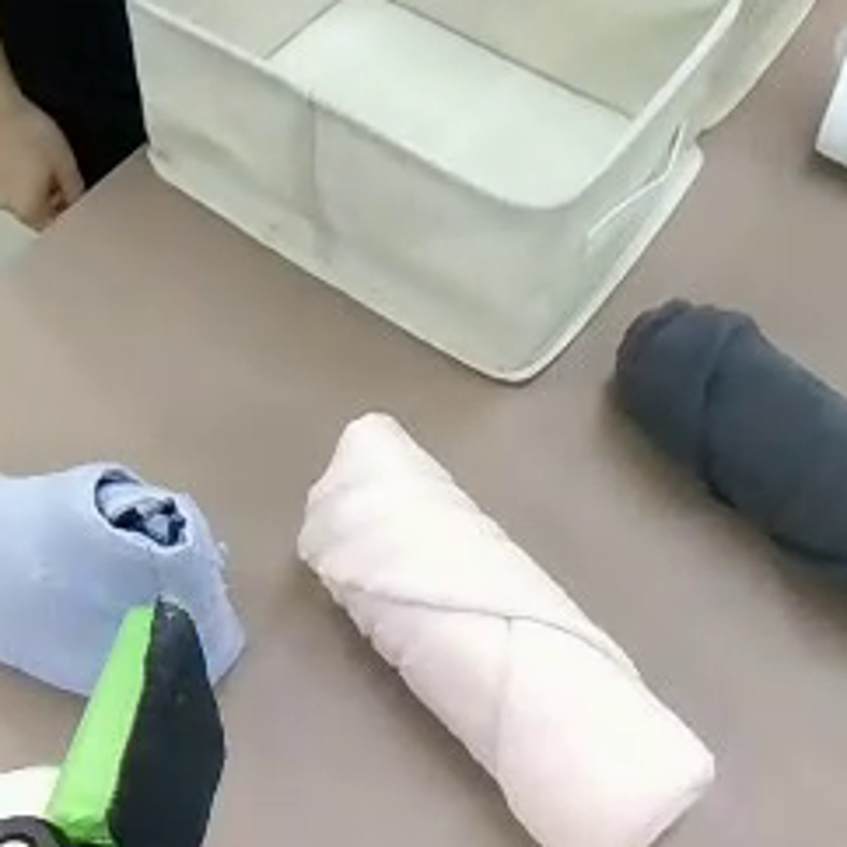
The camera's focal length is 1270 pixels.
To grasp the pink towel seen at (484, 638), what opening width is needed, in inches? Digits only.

2.9

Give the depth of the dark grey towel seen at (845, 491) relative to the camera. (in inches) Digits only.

22.1

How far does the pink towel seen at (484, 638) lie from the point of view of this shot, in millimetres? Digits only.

510

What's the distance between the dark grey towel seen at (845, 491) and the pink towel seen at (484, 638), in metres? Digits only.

0.185

